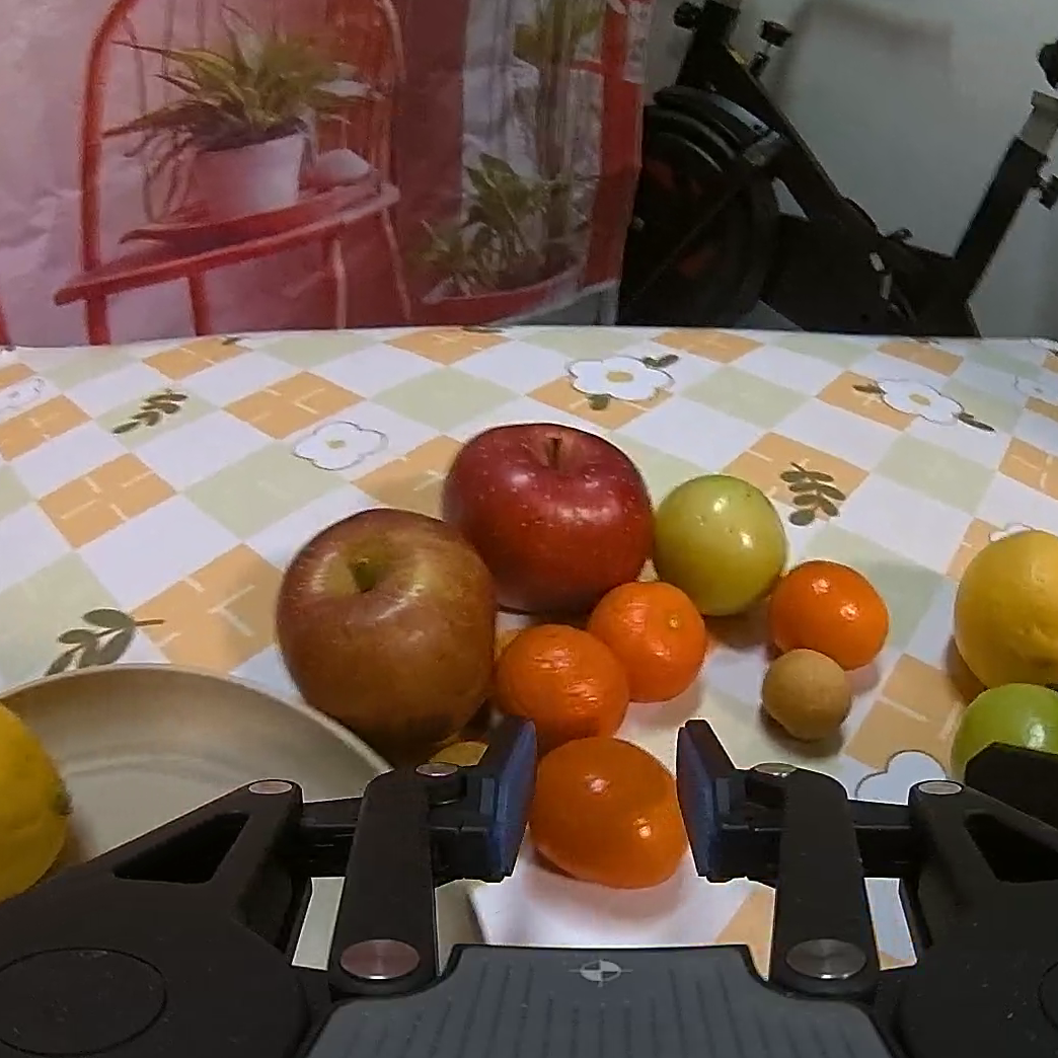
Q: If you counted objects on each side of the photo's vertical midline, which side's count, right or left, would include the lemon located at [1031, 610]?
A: right
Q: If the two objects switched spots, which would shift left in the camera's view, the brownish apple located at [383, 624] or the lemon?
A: the lemon
